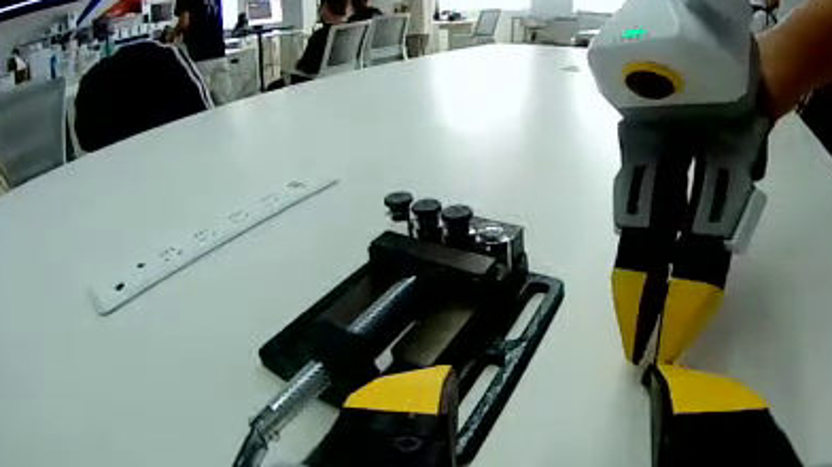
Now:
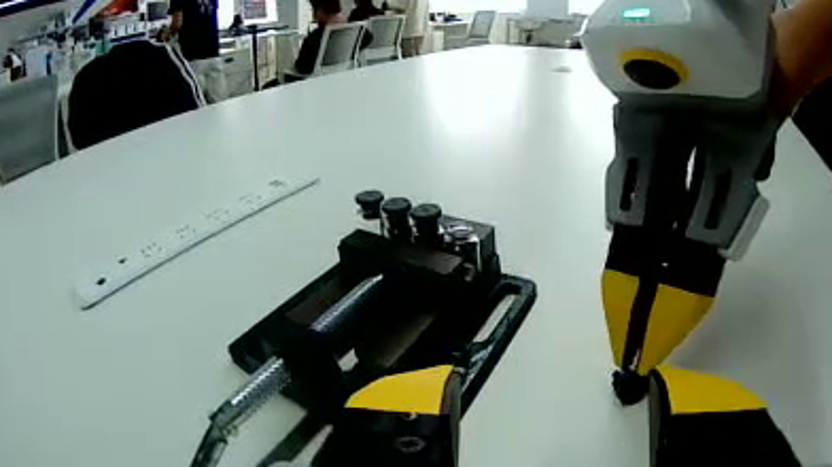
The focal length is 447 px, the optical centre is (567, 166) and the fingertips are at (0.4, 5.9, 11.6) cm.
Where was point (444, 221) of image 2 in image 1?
[475, 222]
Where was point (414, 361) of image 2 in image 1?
[444, 361]
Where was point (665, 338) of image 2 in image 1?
[678, 333]
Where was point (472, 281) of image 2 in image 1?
[503, 280]
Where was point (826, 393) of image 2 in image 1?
out of view
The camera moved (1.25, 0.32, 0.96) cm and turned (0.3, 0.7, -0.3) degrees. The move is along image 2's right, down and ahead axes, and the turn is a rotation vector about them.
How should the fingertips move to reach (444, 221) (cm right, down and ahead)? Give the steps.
In image 1: (475, 222)
Lens distortion: too large to triangulate
Depth by eye ≈ 27.3 cm
Right of the camera ≈ -7.7 cm
Down from the camera ≈ 3.5 cm
Offset = (right, down, depth) - fingertips = (-7.7, 3.5, 27.3) - (0.4, 5.9, 11.6) = (-8.1, -2.4, 15.7) cm
Between the fingers? no
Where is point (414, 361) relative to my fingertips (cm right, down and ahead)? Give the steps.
In image 1: (444, 361)
Lens distortion: too large to triangulate
Depth by eye ≈ 19.3 cm
Right of the camera ≈ -7.4 cm
Down from the camera ≈ 9.5 cm
Offset = (right, down, depth) - fingertips = (-7.4, 9.5, 19.3) - (0.4, 5.9, 11.6) = (-7.8, 3.6, 7.7) cm
Between the fingers? no
